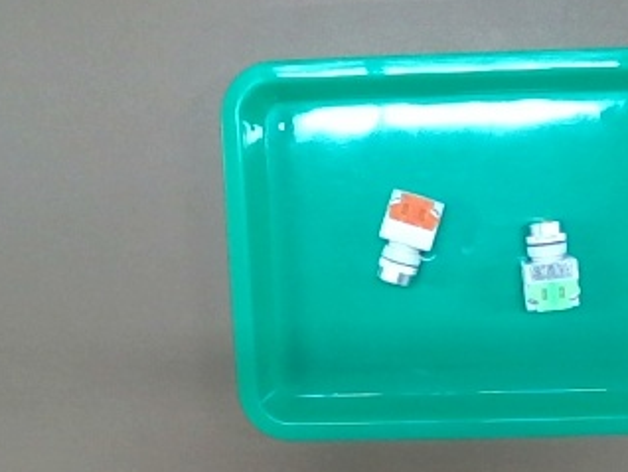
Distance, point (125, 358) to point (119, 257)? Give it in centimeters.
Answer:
approx 7.6 centimeters
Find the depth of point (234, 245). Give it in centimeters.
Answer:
Roughly 54.1 centimeters from the viewpoint.
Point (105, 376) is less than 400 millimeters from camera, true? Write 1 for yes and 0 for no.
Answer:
0
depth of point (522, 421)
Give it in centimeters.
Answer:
51.5 centimeters from the camera.
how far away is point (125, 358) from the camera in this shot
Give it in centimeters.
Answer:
58.8 centimeters from the camera.
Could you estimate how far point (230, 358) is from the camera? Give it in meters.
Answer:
The depth is 0.576 meters.
